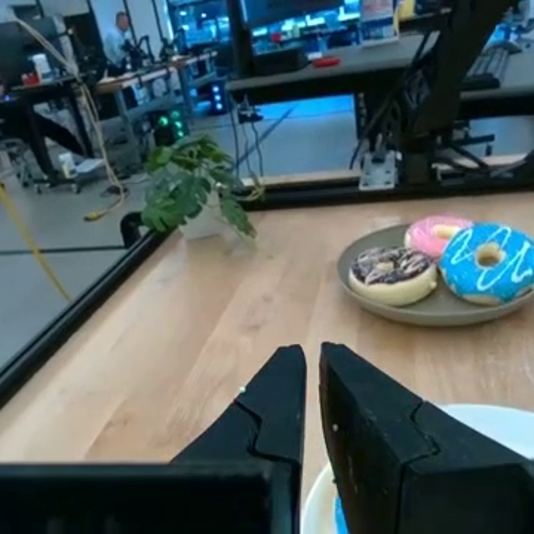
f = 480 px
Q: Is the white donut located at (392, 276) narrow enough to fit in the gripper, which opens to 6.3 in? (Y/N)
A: Y.
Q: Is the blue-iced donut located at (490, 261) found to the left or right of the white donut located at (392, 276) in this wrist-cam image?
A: Right.
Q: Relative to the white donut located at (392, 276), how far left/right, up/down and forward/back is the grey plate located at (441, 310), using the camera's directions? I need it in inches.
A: 1.5 in right, 1.2 in down, 1.0 in back.
